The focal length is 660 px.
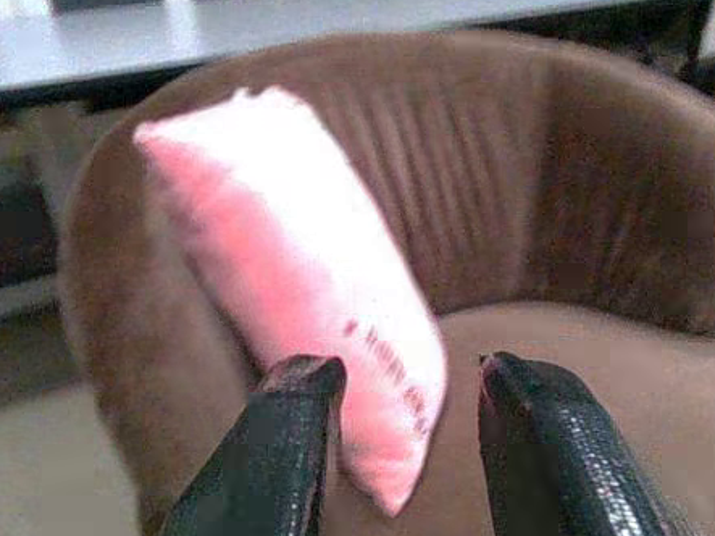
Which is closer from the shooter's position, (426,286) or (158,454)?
(158,454)

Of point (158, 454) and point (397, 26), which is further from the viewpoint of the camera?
point (397, 26)

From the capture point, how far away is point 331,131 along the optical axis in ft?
2.68

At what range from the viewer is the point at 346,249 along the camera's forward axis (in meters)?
0.59

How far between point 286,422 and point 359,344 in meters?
0.50

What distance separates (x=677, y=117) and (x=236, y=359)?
0.62 meters

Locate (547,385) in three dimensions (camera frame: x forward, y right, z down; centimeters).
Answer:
(8.3, 2.4, 1.5)

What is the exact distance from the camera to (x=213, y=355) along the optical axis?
1.891ft

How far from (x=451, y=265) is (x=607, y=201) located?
0.22m

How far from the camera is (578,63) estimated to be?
2.918 feet

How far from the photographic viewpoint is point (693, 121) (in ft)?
2.70

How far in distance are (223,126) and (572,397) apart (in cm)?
48.6

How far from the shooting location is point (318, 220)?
1.884 feet

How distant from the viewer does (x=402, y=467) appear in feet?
1.88

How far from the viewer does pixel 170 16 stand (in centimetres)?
118.0

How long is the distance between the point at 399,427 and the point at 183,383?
191 millimetres

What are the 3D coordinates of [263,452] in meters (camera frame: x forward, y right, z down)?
(0.069, -0.010, 0.020)

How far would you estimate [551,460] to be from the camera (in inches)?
2.71

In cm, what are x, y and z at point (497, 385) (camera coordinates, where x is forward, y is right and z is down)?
(9.3, 2.0, 1.7)

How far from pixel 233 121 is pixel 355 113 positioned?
12.55 inches

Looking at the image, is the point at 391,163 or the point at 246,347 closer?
the point at 246,347
